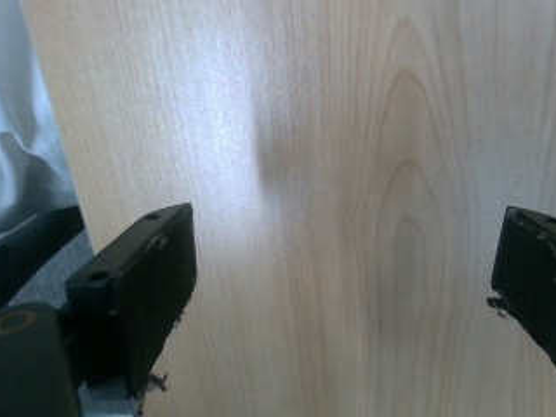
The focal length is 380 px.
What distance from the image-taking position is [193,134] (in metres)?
0.137

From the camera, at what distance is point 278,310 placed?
0.514 ft

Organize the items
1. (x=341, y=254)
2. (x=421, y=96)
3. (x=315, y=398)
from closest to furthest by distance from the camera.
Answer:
(x=421, y=96) < (x=341, y=254) < (x=315, y=398)

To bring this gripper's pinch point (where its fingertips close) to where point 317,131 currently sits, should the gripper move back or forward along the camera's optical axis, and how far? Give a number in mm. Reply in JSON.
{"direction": "forward", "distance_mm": 19}

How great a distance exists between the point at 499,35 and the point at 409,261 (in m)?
0.082

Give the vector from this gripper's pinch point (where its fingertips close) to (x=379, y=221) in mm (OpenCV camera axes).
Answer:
(20, -2, 27)

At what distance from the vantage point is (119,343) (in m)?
0.066

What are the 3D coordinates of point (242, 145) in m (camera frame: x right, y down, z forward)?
(-0.012, -0.023, 0.136)

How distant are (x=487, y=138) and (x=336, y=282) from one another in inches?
3.00

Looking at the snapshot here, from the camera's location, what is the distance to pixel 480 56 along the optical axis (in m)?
0.115

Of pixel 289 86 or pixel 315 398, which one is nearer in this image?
pixel 289 86

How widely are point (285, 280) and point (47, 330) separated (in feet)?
0.326

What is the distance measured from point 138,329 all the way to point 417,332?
0.391 ft

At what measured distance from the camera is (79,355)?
0.217 ft

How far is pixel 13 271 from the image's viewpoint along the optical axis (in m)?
0.312

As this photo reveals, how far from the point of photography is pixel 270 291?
0.154 m

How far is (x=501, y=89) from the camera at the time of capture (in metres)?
0.117

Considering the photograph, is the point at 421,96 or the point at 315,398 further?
the point at 315,398

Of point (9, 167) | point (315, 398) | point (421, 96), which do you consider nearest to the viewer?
point (421, 96)

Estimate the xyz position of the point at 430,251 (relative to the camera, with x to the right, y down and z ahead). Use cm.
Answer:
(5.8, 1.6, 13.9)

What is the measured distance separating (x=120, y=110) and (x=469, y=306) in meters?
0.151

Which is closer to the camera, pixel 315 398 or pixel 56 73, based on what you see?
pixel 56 73

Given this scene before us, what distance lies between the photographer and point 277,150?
0.135 metres

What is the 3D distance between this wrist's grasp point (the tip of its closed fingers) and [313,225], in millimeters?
31

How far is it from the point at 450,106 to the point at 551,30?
3.6 cm

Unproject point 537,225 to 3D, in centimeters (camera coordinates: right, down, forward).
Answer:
(5.6, 0.4, 7.7)

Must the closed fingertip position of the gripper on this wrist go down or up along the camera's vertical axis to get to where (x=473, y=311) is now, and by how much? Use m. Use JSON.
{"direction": "down", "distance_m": 0.035}
